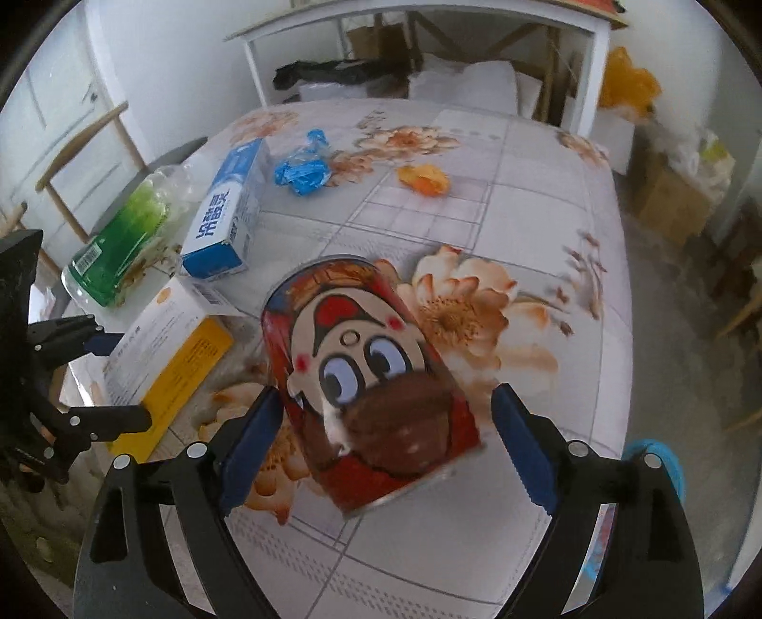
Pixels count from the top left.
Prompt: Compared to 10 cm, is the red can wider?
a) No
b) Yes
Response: a

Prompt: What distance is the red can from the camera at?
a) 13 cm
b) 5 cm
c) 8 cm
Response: c

